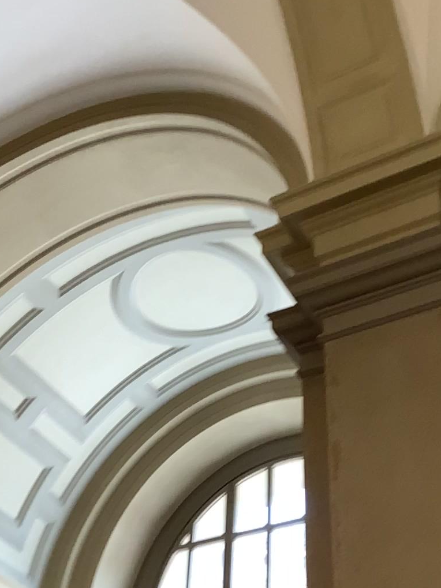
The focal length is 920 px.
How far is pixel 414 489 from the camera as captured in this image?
3027 millimetres

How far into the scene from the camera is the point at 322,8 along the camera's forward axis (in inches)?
179

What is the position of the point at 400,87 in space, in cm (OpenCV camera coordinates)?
(83, -96, 424)

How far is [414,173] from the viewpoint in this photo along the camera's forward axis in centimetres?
391

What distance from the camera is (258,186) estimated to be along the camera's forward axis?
15.7ft

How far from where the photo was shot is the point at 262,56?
187 inches

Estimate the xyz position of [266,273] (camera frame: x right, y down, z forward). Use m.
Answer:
(0.23, -0.10, 4.52)

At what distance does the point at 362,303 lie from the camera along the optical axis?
143 inches

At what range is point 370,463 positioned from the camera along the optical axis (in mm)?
3186

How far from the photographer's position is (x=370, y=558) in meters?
2.95

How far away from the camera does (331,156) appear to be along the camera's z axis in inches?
172

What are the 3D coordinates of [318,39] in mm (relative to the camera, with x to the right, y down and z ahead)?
(484, -1255, 4546)
